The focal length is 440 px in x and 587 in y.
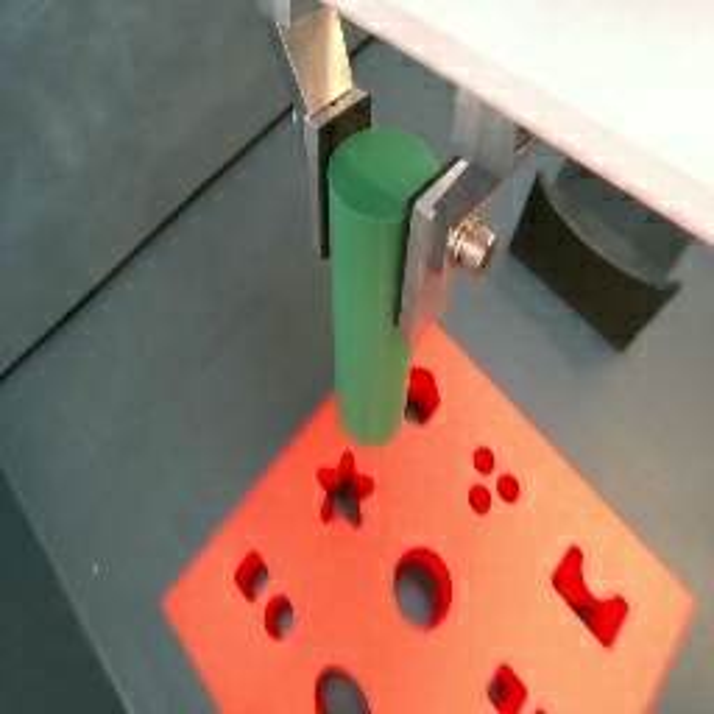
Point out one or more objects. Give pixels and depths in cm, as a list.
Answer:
- red board (280,559): 26.9 cm

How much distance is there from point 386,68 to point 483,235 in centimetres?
43.4

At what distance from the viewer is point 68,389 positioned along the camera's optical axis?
1.190ft

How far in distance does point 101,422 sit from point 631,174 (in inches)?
15.02

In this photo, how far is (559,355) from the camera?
370 mm

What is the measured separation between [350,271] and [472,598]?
193 mm

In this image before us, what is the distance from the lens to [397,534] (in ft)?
0.90

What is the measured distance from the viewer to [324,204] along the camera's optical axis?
0.14 m

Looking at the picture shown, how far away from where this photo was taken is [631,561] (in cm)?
26.7

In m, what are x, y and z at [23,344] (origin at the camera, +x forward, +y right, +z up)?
(0.364, -0.274, 0.010)

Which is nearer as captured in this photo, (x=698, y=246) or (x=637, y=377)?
(x=637, y=377)

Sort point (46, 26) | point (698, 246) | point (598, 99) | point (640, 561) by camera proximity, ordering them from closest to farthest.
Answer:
point (598, 99)
point (640, 561)
point (46, 26)
point (698, 246)

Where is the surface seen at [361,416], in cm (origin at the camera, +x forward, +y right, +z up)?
(18.8, 0.5, -1.8)

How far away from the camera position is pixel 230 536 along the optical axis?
0.27m

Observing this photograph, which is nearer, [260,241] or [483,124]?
[483,124]

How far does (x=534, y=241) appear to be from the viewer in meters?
0.38

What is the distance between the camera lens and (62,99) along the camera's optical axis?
35.4 cm

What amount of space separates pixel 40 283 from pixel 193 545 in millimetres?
214
